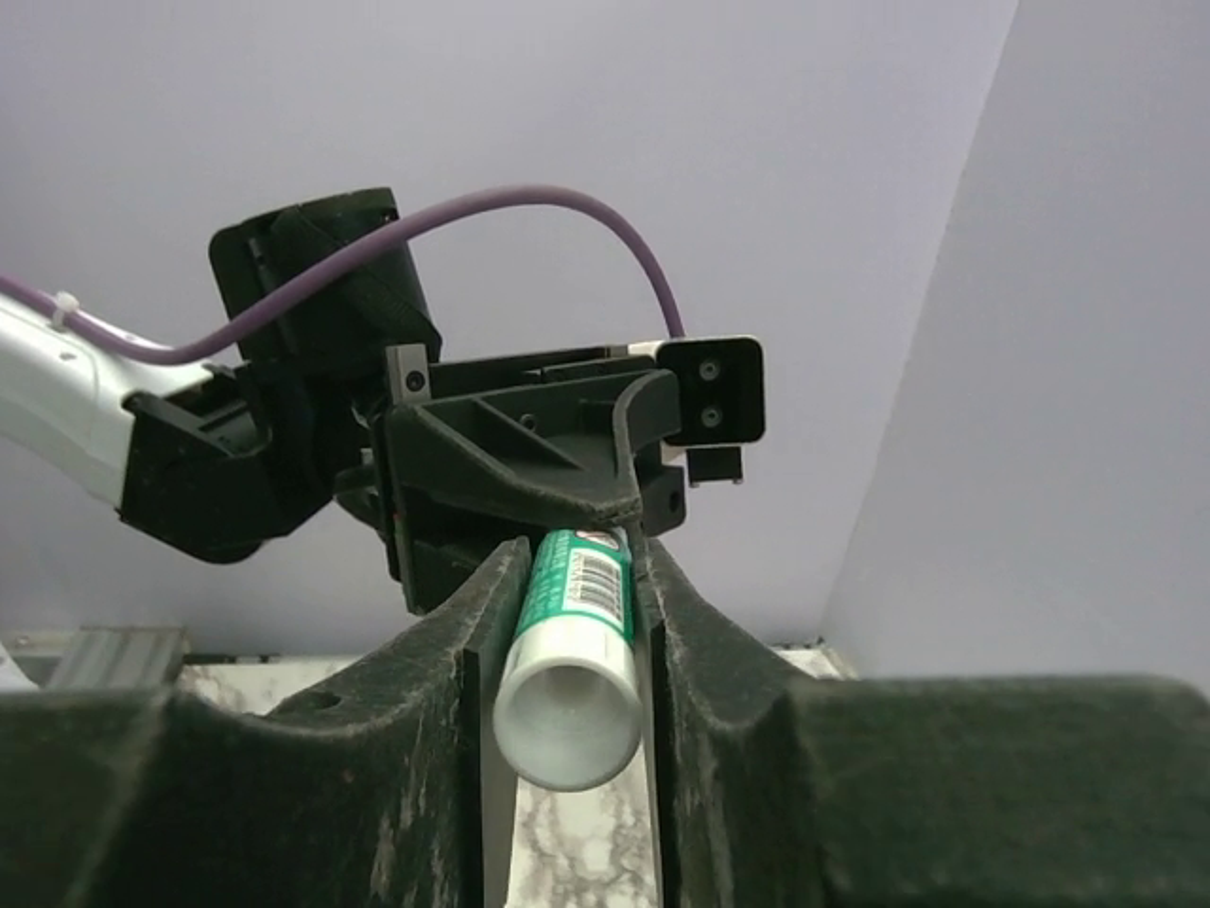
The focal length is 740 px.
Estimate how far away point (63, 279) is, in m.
0.602
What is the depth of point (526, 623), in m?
0.110
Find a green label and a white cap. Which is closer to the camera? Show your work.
Green label: at (581, 568), depth: about 12.6 cm
White cap: at (570, 708), depth: about 9.9 cm
Depths: 9.9 < 12.6
Closer to the camera: white cap
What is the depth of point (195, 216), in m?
0.606
